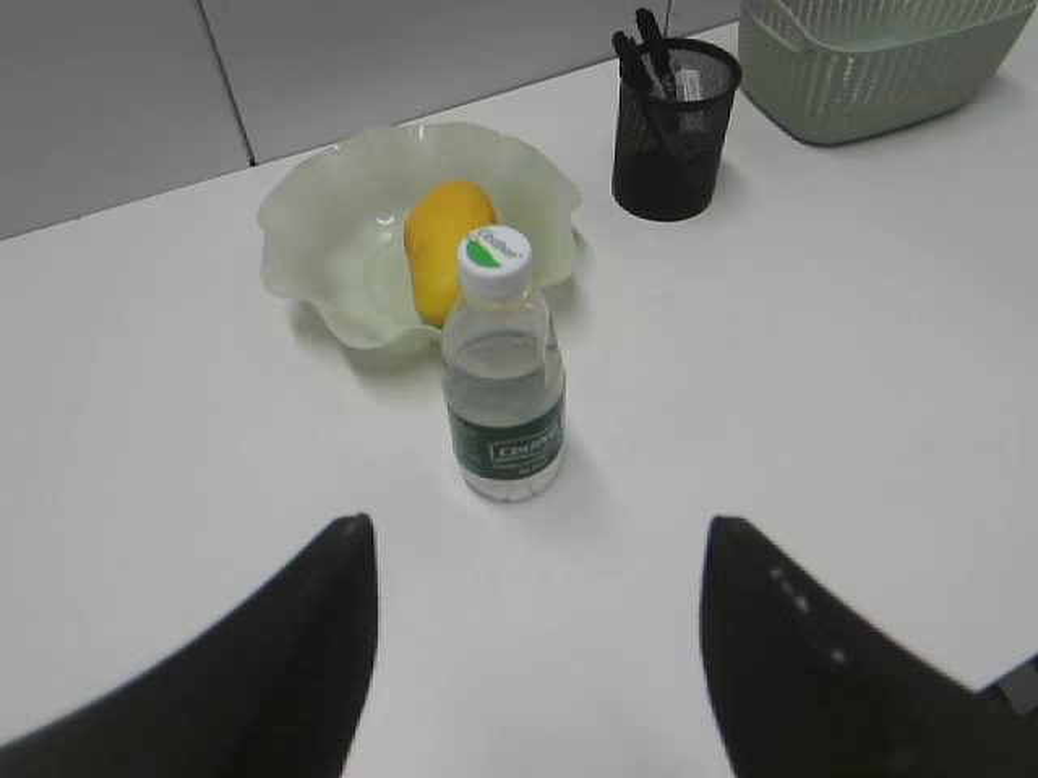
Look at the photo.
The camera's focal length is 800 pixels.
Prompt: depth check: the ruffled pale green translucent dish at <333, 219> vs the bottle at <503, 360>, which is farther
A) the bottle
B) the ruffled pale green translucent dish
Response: B

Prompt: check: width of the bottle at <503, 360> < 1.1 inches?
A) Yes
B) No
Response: B

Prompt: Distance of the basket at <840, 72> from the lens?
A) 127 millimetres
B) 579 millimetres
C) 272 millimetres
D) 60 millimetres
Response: B

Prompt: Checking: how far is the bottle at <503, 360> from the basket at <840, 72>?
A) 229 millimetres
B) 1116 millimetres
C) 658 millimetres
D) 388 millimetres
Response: D

